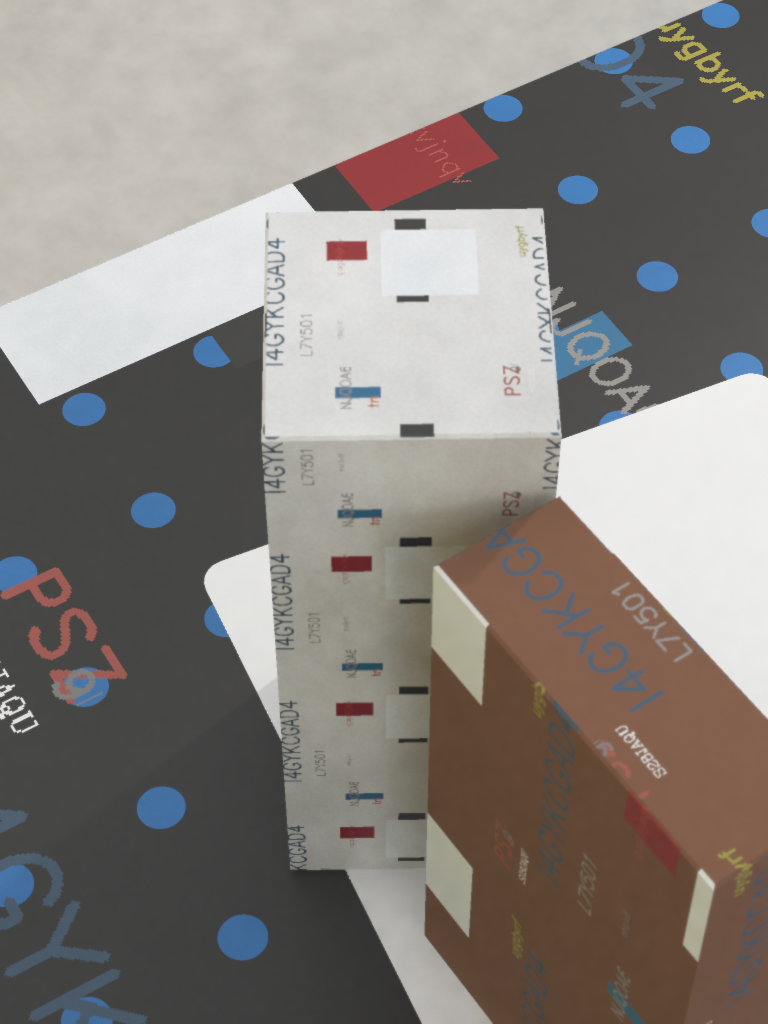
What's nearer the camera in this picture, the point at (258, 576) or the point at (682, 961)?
The point at (682, 961)
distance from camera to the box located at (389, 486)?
Approximately 55.4 centimetres
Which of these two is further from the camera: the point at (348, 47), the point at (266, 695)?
The point at (348, 47)
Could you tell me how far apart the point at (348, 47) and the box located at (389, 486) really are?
Approximately 151.1 centimetres
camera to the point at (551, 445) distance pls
Approximately 54.3 centimetres
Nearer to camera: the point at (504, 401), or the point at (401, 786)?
The point at (504, 401)
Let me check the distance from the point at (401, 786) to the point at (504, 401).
Approximately 15.4 centimetres
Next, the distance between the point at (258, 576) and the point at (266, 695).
Approximately 4.5 centimetres
